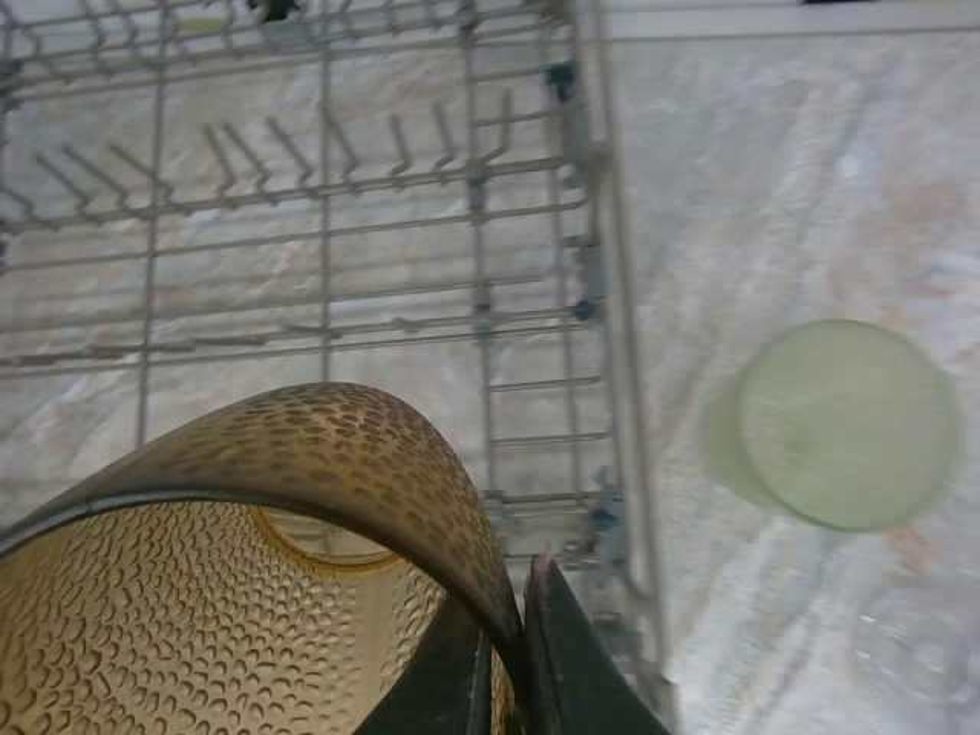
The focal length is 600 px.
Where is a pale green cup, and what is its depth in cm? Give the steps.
Position in the image: (838, 424)
Edge pixels: (803, 519), (872, 326)
Apparent span = sqrt((872 - 803)^2 + (519 - 326)^2) = 205 px
Real span: about 7.9 cm
Depth = focal length * real span / apparent span = 600 * 7.9 / 205 = 23.1 cm
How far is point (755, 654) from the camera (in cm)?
30.9
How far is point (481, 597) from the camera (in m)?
0.074
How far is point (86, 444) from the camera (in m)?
0.372
